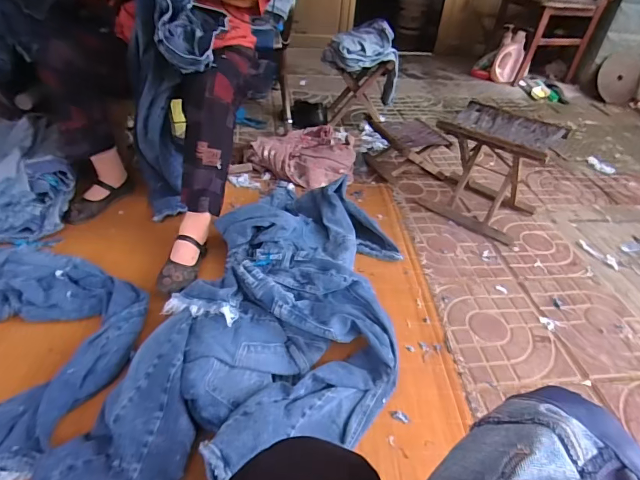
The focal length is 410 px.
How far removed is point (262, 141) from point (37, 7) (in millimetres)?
928

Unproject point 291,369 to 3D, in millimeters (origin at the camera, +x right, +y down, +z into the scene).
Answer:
(-60, 272, 867)

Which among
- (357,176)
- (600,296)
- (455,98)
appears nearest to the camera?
(600,296)

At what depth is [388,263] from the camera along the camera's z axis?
1224mm

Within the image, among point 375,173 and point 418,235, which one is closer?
point 418,235

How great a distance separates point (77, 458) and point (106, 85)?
1261mm

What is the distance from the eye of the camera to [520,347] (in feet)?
3.26

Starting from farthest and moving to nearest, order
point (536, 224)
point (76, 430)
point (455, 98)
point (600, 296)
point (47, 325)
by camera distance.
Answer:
1. point (455, 98)
2. point (536, 224)
3. point (600, 296)
4. point (47, 325)
5. point (76, 430)

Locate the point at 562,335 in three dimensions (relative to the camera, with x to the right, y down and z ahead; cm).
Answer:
(60.6, 23.9, 103.4)

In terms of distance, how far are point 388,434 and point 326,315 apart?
0.27m

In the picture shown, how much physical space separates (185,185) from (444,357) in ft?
2.72

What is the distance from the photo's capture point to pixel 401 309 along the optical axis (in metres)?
1.07

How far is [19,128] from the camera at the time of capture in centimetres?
160.8

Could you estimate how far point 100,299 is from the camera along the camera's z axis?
1034mm

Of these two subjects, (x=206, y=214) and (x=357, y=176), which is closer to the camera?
(x=206, y=214)

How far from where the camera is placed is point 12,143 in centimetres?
161.0

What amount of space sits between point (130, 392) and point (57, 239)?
0.80 metres

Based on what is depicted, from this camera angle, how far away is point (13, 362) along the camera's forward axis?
37.68 inches

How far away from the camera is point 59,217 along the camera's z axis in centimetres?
136.0

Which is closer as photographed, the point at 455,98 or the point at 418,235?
the point at 418,235

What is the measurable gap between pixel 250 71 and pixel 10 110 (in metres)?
1.63

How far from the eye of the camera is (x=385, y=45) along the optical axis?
1863mm

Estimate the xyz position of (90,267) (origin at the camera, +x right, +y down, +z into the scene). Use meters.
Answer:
(-0.618, 0.074, 1.115)
